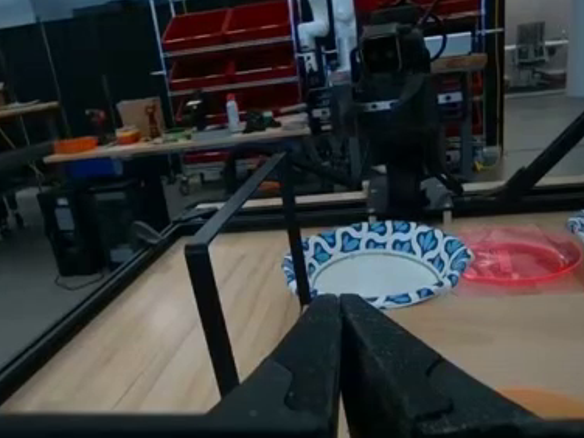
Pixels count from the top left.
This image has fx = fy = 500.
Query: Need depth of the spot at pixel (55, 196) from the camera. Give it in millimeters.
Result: 3292 mm.
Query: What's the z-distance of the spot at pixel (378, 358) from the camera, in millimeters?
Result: 74 mm.
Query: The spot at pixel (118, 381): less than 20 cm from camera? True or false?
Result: False.
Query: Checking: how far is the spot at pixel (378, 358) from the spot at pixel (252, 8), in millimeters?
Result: 4102 mm.
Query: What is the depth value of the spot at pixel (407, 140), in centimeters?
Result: 70 cm.
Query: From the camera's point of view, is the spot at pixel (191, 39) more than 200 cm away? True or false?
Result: True.
